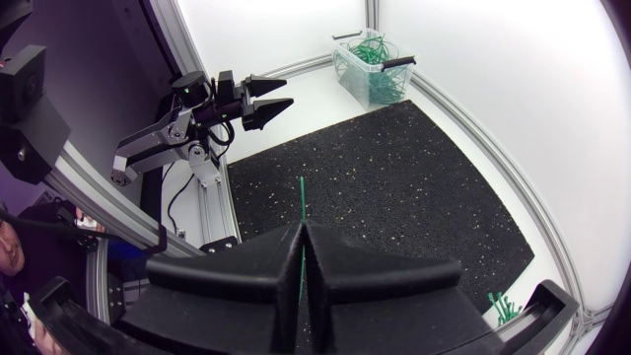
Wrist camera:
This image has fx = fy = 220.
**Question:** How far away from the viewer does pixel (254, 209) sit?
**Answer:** about 49.0 centimeters

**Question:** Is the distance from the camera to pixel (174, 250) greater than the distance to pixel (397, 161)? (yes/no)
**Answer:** no

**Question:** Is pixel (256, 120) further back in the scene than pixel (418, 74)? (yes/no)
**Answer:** no

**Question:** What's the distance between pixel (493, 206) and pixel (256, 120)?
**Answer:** about 56.5 centimeters

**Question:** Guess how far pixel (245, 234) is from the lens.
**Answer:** about 45.5 centimeters

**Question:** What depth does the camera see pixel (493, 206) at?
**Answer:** about 39.0 centimeters

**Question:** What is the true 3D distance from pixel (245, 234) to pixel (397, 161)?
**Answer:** about 38.9 centimeters

